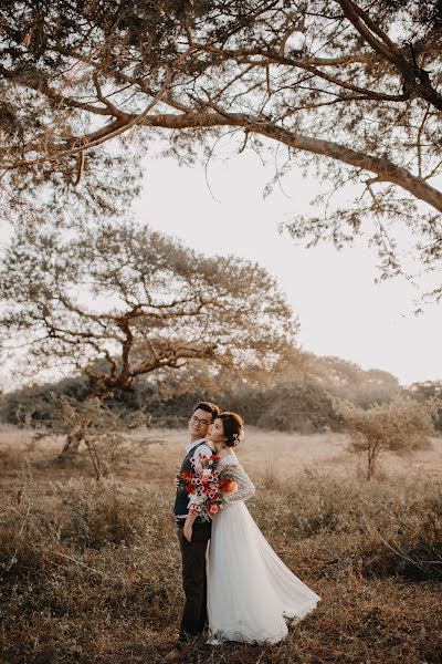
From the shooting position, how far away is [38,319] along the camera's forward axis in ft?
43.4

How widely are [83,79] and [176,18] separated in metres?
0.91

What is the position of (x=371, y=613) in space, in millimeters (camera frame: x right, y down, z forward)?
(1132, 2111, 4219)

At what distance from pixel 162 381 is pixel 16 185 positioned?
14.3m

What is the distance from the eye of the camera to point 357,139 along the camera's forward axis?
20.6ft

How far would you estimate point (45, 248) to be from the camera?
42.9 feet

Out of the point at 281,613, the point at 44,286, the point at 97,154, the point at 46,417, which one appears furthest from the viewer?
the point at 46,417

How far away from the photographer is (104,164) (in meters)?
6.36

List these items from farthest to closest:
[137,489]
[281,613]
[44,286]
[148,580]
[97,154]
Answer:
[44,286] > [137,489] > [97,154] > [148,580] > [281,613]

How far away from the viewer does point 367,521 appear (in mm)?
6191

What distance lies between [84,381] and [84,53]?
2213 centimetres

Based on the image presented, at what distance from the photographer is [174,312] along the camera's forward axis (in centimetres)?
1361

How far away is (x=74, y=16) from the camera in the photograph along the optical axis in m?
4.56

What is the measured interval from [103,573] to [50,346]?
959 centimetres

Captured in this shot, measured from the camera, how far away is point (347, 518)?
695cm

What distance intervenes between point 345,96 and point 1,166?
3.08m

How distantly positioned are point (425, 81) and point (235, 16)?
162 centimetres

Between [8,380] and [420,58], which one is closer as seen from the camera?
[420,58]

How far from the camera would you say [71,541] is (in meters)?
6.04

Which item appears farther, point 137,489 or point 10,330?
point 10,330

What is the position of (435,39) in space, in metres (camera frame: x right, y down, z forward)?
(1.77, -2.41, 4.62)

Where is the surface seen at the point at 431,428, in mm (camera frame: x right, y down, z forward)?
(4641, 2132, 12391)

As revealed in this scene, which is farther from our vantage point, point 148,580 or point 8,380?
point 8,380
